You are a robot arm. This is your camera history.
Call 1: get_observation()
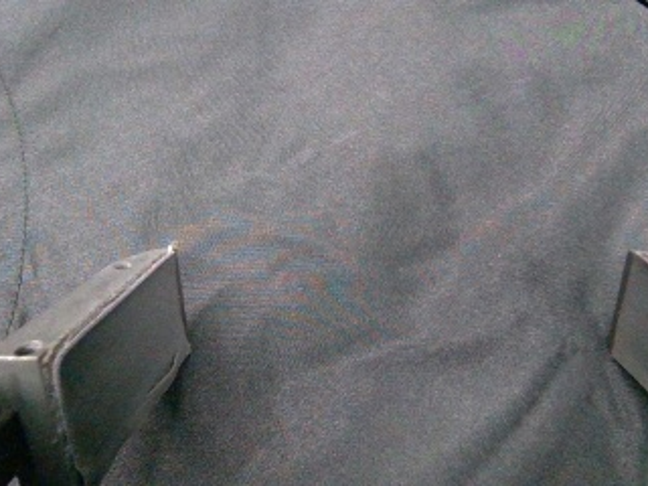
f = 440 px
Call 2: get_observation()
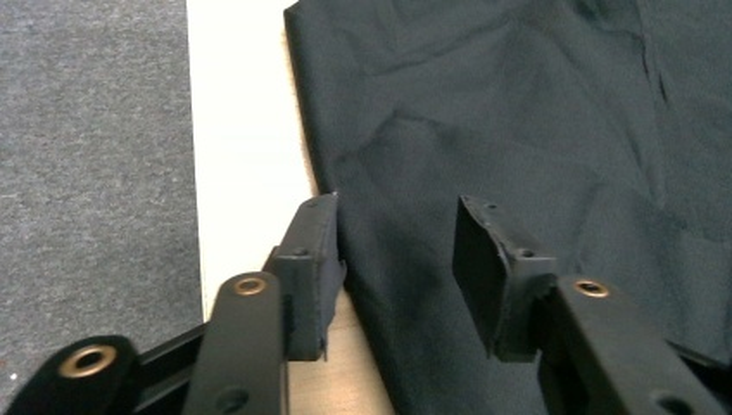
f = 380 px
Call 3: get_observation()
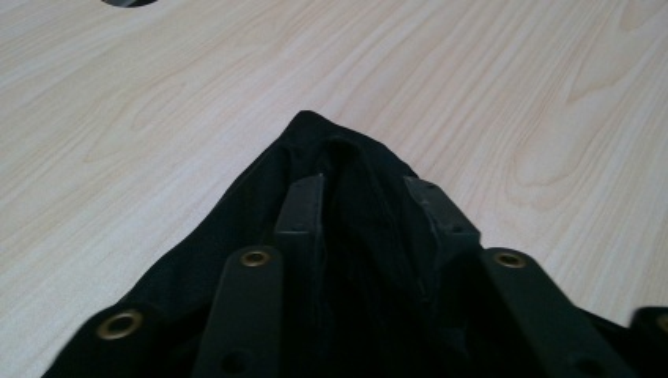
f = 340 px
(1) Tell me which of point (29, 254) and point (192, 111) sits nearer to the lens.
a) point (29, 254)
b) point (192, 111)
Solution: a
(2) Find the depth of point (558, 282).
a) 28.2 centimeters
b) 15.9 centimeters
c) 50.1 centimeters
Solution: b
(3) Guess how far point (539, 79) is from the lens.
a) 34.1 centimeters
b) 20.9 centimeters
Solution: b
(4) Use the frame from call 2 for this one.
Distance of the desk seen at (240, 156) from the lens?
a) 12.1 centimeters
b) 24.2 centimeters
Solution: a
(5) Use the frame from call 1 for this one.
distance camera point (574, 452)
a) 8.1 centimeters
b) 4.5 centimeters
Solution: a
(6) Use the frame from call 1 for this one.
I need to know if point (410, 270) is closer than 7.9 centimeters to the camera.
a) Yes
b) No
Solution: b
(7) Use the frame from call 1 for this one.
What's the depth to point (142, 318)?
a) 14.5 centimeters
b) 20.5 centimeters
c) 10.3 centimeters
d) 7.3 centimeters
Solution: d
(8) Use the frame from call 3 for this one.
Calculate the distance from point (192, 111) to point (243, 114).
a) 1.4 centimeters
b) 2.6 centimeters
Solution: b
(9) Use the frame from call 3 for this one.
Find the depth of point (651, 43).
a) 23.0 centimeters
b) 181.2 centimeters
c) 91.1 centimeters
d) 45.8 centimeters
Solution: a
